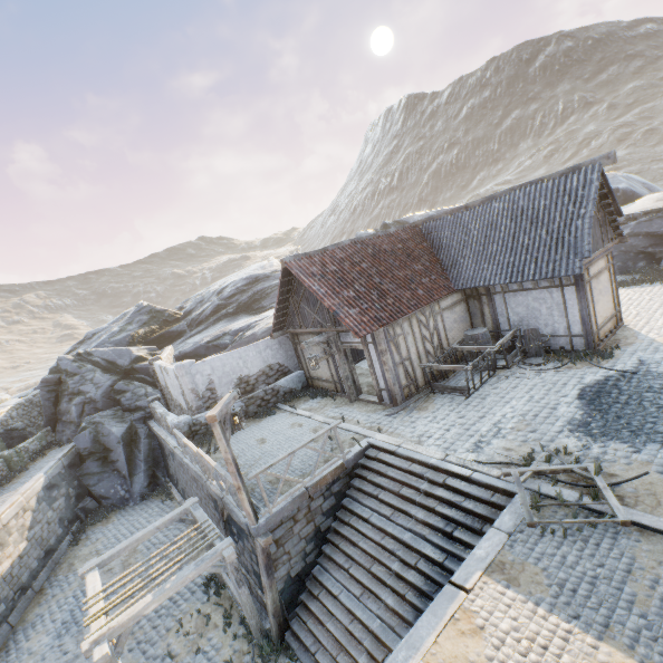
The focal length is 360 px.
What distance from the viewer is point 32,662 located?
10.5m

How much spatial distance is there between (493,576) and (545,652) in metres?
1.17

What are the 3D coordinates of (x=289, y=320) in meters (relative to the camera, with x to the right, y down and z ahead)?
(-1.85, -0.45, 15.57)

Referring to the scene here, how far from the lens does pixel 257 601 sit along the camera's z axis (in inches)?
393

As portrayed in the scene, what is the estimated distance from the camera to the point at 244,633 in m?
9.46

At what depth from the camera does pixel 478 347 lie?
12796mm

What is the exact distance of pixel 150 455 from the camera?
1899cm

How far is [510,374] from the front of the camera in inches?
490

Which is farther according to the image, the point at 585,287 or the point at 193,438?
the point at 193,438

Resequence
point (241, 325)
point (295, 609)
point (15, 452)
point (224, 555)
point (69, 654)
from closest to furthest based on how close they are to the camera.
1. point (224, 555)
2. point (295, 609)
3. point (69, 654)
4. point (15, 452)
5. point (241, 325)

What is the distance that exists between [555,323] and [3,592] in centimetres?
2167

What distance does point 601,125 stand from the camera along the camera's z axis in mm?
65032

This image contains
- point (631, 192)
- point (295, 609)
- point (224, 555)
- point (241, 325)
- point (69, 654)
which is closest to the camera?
point (224, 555)

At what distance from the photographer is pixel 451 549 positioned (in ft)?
24.8

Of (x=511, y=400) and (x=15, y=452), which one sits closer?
(x=511, y=400)

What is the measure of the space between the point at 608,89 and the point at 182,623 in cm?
10416

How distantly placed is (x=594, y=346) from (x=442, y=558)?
8.93 metres

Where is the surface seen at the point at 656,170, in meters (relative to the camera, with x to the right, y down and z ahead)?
(38.17, -18.91, 43.00)

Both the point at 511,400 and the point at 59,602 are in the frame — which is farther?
the point at 59,602

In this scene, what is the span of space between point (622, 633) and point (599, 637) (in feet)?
0.91

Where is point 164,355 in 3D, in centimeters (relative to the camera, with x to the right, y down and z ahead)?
(-1033, 150, 2180)

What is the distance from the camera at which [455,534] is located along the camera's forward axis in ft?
25.1

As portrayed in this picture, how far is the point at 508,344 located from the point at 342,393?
6.91m
